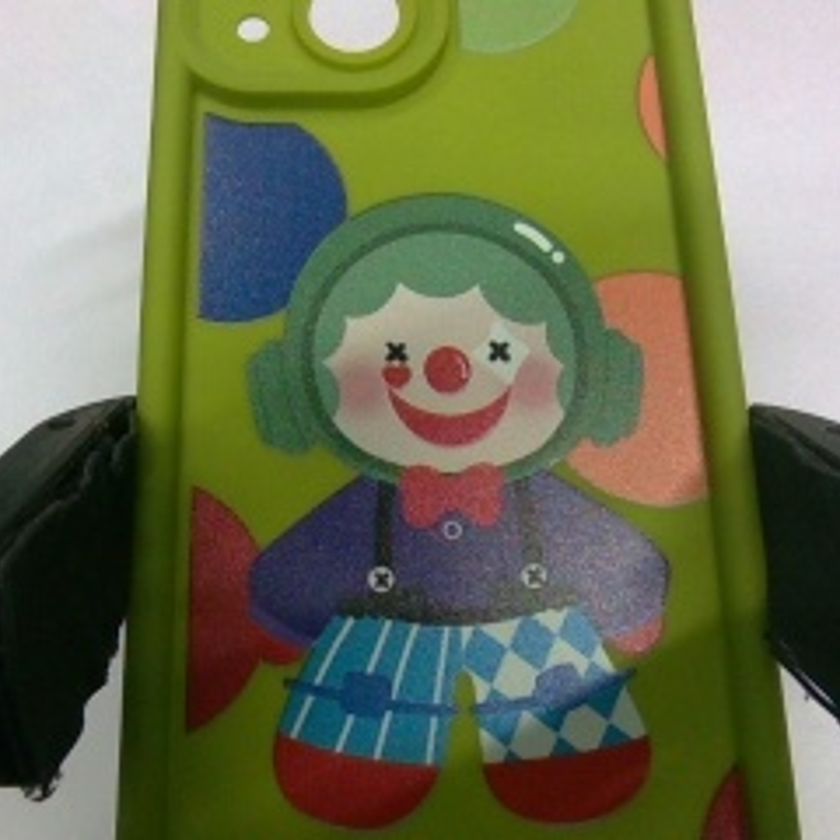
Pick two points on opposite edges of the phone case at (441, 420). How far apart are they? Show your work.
Physical size ≈ 6.7 cm
Edges: (141, 420), (743, 420)
Size in pixels = 743 − 141 = 602 px
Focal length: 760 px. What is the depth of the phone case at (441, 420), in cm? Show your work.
Distance = focal length × physical size ÷ size in pixels = 760 × 6.7 ÷ 602 = 8.5 cm
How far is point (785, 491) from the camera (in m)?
0.079
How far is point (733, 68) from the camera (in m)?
0.198
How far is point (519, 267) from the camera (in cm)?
8.8
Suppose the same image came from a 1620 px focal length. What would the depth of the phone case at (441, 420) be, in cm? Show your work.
Distance = focal length × physical size ÷ size in pixels = 1620 × 6.7 ÷ 602 = 18.0 cm
